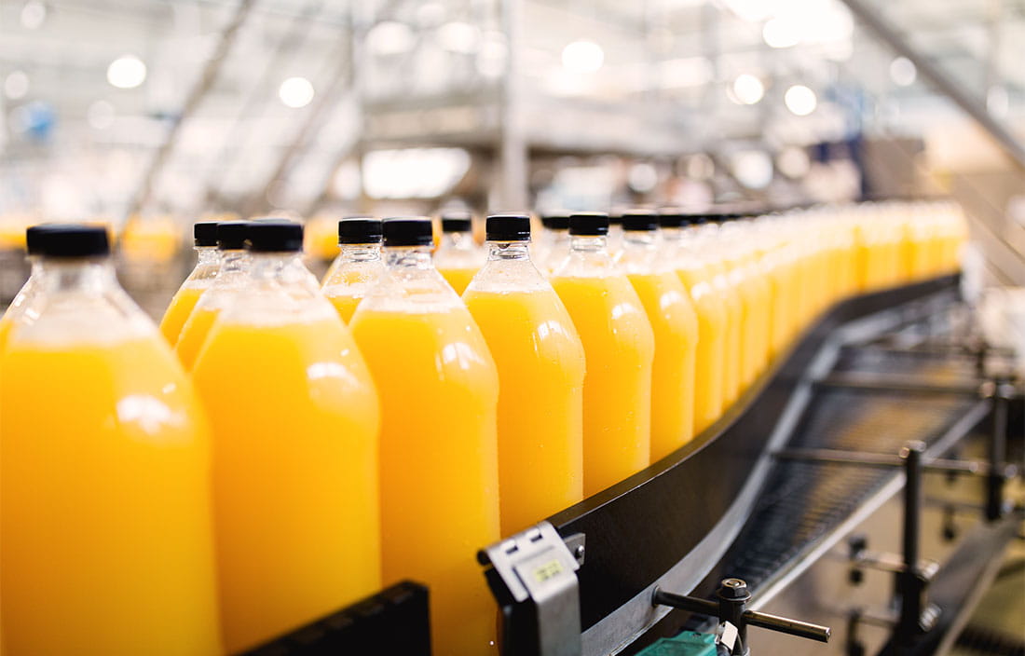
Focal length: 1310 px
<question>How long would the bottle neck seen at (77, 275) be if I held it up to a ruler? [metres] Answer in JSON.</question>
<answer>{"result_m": 0.040}</answer>
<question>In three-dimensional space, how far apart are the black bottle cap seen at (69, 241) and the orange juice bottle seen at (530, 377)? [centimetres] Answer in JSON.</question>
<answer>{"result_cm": 29.7}</answer>
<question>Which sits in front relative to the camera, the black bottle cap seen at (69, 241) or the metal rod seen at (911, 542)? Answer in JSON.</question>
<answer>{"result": "black bottle cap"}</answer>
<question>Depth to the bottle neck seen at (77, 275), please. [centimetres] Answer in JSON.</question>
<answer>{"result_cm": 65.1}</answer>
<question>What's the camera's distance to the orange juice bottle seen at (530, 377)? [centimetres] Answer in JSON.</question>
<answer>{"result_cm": 81.2}</answer>
